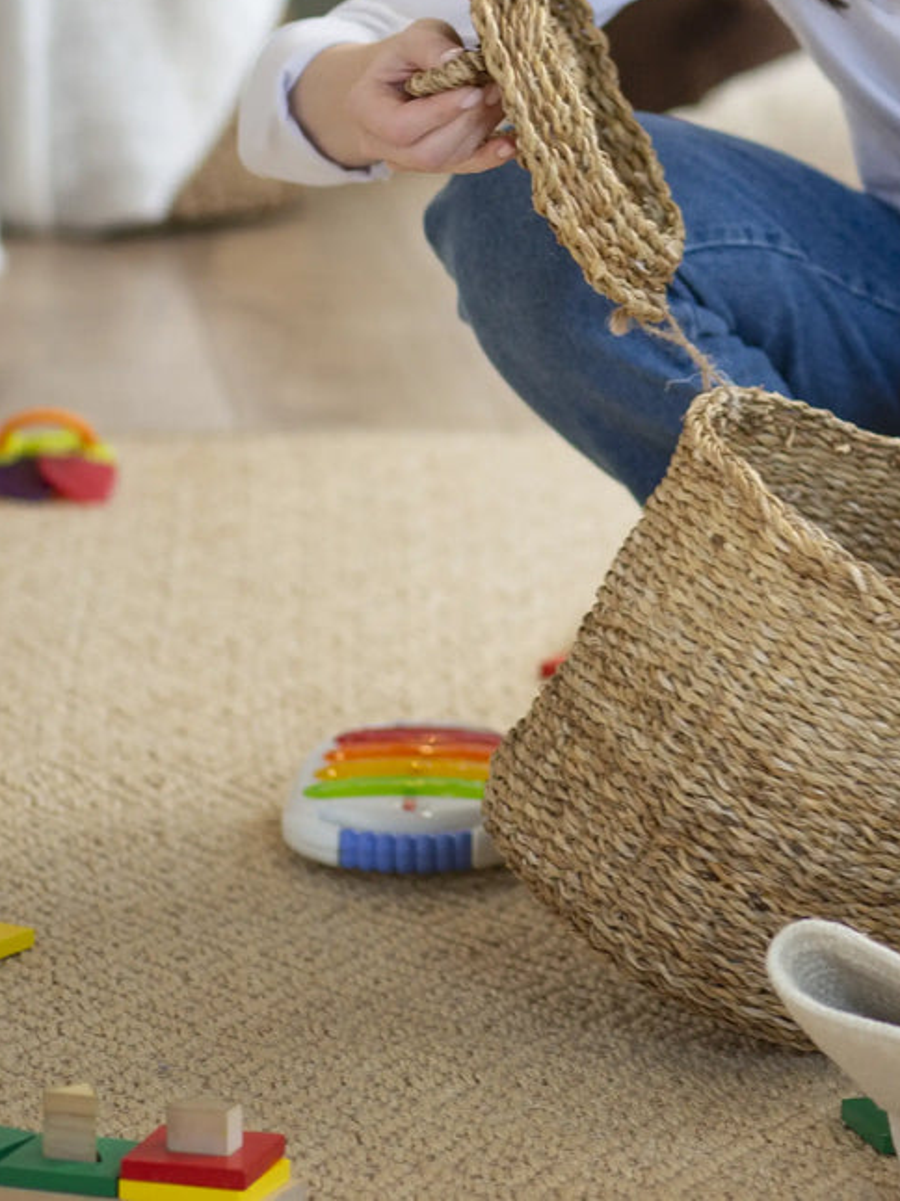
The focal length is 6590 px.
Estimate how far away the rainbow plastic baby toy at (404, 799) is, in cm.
354.7
